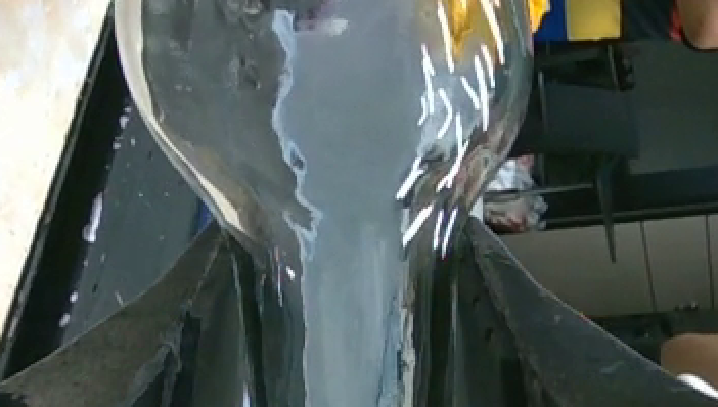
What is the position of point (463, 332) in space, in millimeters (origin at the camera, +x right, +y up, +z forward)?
(13, -16, 114)

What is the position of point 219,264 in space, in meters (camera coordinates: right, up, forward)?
(-0.018, -0.008, 0.118)

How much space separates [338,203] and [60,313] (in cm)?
18.9

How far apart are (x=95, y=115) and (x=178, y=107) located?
197mm

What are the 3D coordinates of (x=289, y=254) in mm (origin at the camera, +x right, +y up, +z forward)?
(-9, -6, 113)

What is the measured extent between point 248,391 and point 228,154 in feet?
0.100

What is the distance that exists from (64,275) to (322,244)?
0.618 feet

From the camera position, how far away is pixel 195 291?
0.106 m

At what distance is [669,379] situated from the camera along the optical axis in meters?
0.084

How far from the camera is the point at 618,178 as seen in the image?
14.270 feet

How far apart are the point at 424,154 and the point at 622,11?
5.617 feet

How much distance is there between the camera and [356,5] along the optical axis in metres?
0.112

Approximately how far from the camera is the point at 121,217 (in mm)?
307

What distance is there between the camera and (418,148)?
0.370 ft

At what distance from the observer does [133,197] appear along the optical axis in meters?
0.315

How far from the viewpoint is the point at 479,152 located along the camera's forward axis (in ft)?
0.389

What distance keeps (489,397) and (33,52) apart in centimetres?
21.7

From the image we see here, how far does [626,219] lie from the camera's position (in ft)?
14.236
